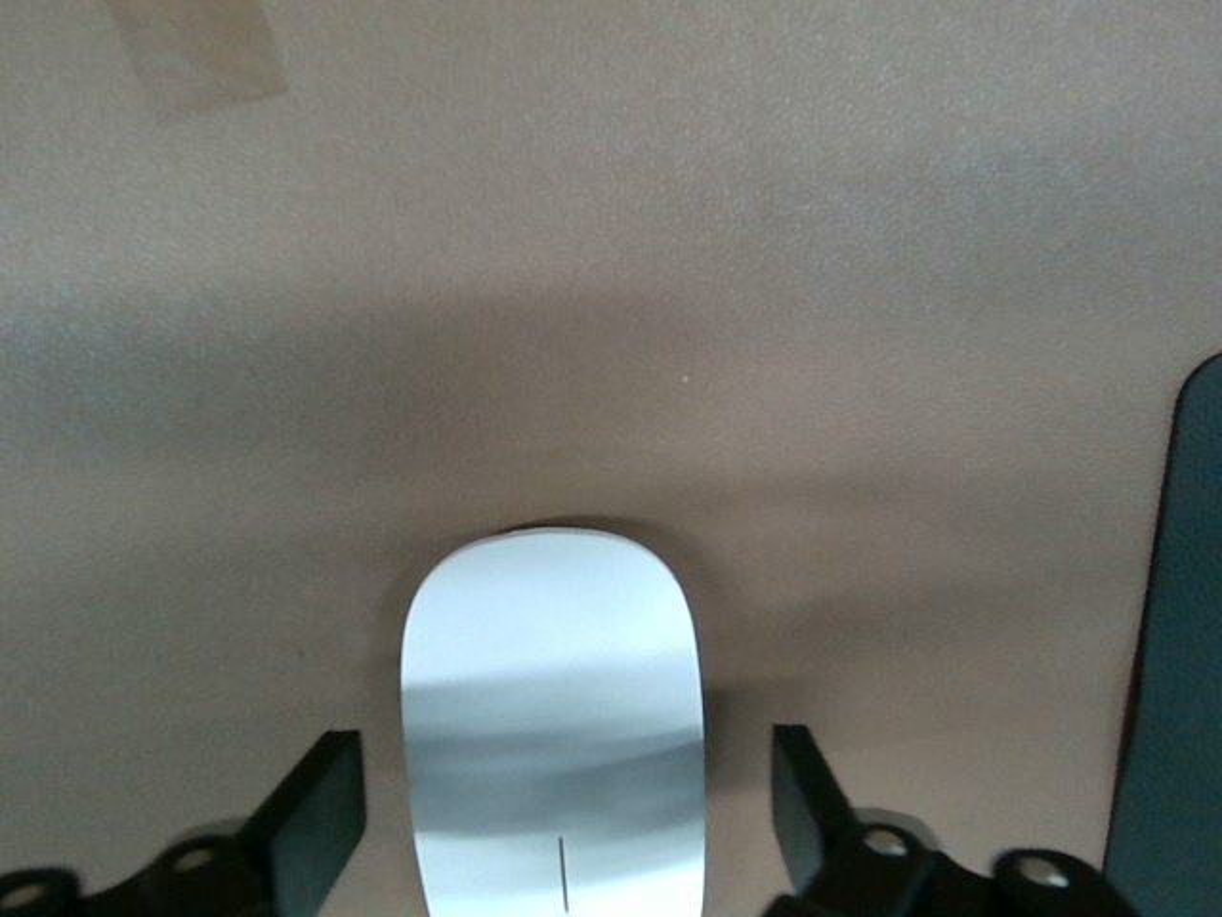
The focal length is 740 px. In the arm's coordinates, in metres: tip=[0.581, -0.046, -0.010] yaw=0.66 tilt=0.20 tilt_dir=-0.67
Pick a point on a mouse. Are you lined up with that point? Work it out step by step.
Mouse: at (548, 677)
Spot straight below the gripper: (570, 746)
Offset right in the image ≈ -0.003 m
Offset up in the image ≈ 0.027 m
Image right, in the arm's axes = (cos(yaw), sin(yaw)) = (cos(0.66), sin(0.66)) = (0.790, 0.613)
Image up, in the arm's axes = (-sin(yaw), cos(yaw)) = (-0.613, 0.790)
Move = offset right · image right + offset up · image up = -0.003 · (0.790, 0.613) + 0.027 · (-0.613, 0.790) = (-0.019, 0.019) m
Goal = tip + move = (0.581, -0.046) + (-0.019, 0.019) = (0.562, -0.027) m
Distance to move = √((-0.019)² + 0.019²) = 0.027 m
Lined up (within 0.02 m)? 0.027 ≥ 0.02, so no
